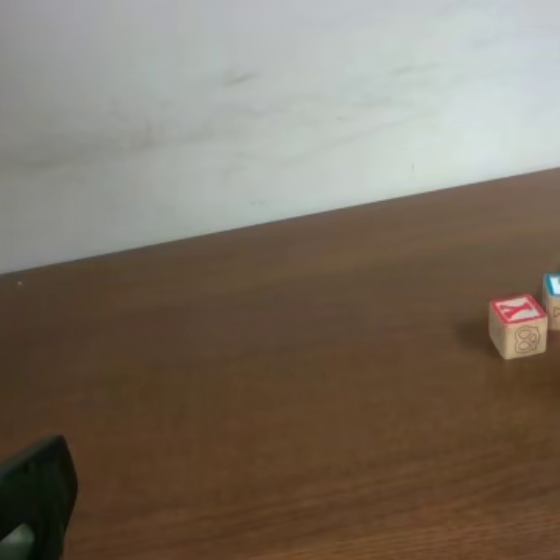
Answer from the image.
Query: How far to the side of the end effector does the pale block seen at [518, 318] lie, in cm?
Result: 13.2 to the right
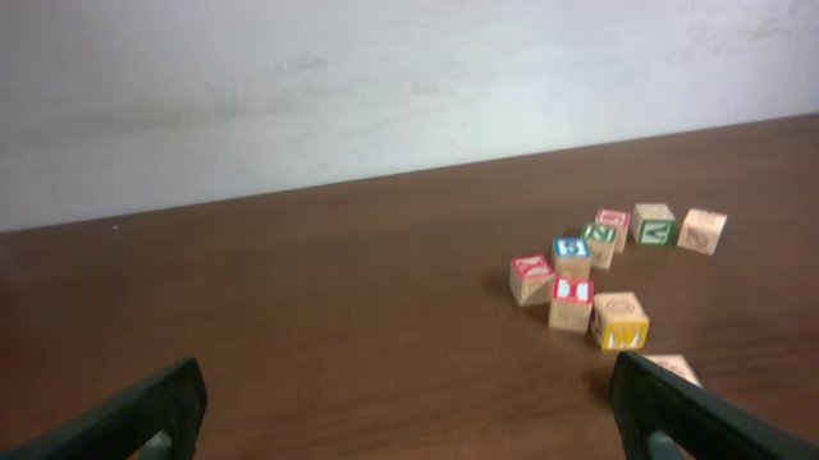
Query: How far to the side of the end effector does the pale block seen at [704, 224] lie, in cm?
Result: 28.1 to the right
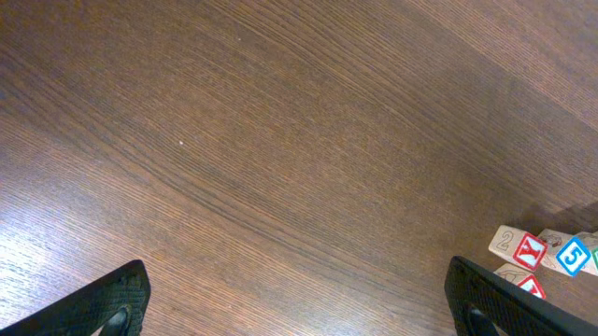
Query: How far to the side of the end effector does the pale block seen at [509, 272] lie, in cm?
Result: 21.5 to the right
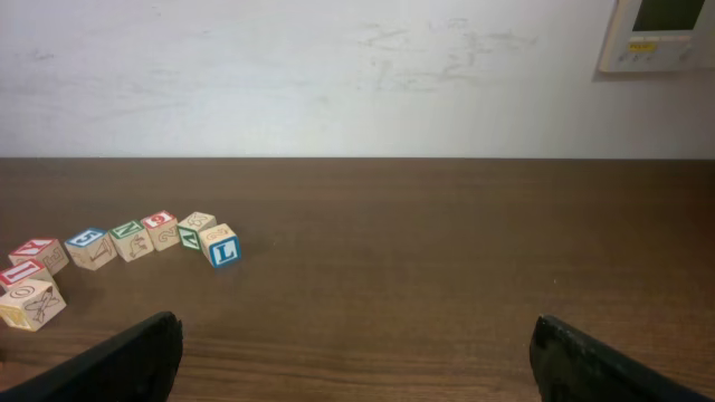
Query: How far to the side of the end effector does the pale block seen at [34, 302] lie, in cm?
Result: 27.6 to the left
